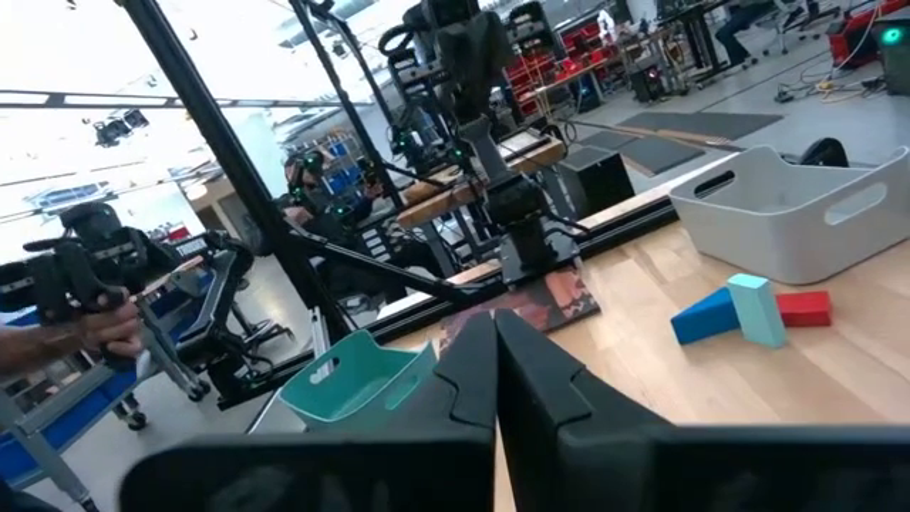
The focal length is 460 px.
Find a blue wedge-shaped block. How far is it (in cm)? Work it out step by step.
Position in the image: (708, 319)
Edges: (699, 302), (710, 336)
Size in pixels = √((710 - 699)² + (336 - 302)²) = 36 px
True size ≈ 3.4 cm
Distance = focal length · true size / size in pixels = 460 · 3.4 / 36 = 43.4 cm
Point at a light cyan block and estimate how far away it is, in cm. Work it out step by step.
Position in the image: (750, 289)
Edges: (738, 317), (775, 305)
Size in pixels = √((775 - 738)² + (317 - 305)²) = 39 px
True size ≈ 3.0 cm
Distance = focal length · true size / size in pixels = 460 · 3.0 / 39 = 35.4 cm
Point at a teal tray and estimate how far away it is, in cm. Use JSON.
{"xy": [346, 391], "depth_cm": 62.9}
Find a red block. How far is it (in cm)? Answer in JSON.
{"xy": [804, 306], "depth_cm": 38.3}
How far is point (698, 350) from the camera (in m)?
0.415
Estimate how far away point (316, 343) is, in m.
0.725
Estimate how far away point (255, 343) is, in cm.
391.3
